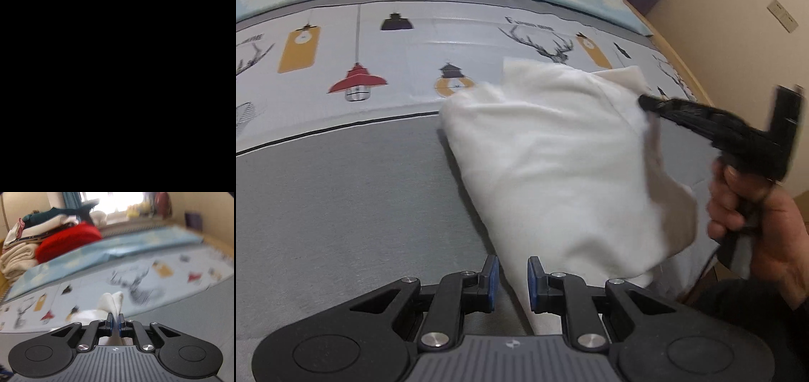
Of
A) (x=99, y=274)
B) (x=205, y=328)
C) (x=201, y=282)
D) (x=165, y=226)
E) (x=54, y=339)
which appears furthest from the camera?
(x=165, y=226)

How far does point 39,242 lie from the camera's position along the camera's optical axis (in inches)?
29.94

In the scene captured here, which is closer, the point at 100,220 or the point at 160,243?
the point at 160,243

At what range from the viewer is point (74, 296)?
438 millimetres

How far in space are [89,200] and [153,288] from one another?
85.96 inches

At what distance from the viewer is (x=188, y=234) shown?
2.175ft

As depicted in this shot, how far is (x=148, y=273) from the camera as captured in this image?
0.440m

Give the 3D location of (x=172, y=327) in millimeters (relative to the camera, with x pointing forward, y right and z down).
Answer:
(239, 146, 94)

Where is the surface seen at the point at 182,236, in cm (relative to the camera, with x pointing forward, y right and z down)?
(66.9, 53.1, -42.7)

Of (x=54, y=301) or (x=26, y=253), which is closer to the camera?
(x=54, y=301)

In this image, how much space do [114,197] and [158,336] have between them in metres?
2.326

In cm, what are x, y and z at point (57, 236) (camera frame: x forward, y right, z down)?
(68.2, -43.6, -41.2)

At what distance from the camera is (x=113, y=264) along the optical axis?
0.570m

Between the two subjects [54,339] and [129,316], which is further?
[129,316]

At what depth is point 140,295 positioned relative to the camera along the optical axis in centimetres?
35.3

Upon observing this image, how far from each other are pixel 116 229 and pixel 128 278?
0.969 meters

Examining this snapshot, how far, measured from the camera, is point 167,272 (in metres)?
0.412

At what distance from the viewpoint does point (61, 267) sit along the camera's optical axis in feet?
2.190

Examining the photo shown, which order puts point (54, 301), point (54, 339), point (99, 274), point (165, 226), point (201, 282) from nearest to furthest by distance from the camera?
point (54, 339)
point (201, 282)
point (54, 301)
point (99, 274)
point (165, 226)

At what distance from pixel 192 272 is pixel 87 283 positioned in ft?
1.539

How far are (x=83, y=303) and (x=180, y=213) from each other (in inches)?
57.22

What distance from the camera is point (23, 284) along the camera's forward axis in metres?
0.689

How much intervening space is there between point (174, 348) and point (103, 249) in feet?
2.338
